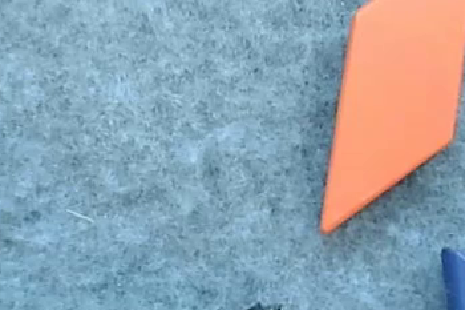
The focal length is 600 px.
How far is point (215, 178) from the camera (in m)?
0.134
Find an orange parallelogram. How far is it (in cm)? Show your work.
Location: (400, 88)
Edge pixels: (343, 71), (460, 89)
Size in the image = sqrt((460 - 343)**2 + (89 - 71)**2) = 118 px
Real size ~ 2.5 cm
Distance from the camera = focal length * real size / size in the image = 600 * 2.5 / 118 = 12.7 cm
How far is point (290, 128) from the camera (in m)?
0.135
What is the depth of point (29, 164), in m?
0.135
